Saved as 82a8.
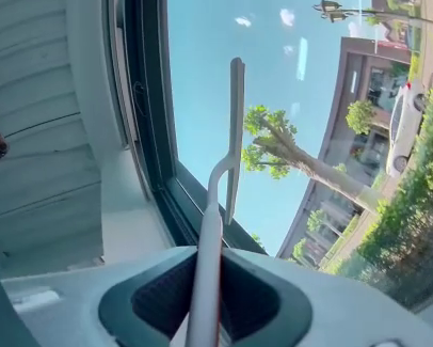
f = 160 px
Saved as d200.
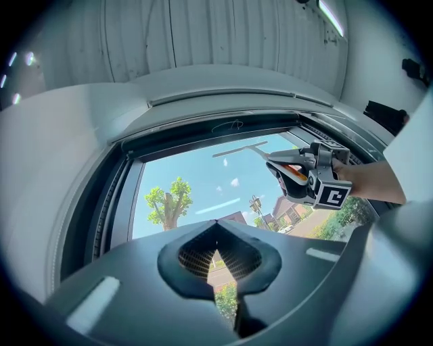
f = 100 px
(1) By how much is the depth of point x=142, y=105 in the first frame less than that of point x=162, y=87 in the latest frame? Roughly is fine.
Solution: 206 mm.
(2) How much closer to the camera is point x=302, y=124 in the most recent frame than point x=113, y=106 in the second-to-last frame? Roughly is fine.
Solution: 552 mm.
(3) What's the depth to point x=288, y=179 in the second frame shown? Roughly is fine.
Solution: Around 194 mm.
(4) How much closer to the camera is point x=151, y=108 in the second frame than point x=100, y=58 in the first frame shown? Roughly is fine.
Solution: 168 mm.
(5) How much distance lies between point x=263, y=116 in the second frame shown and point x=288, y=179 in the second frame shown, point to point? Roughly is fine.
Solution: Around 287 mm.
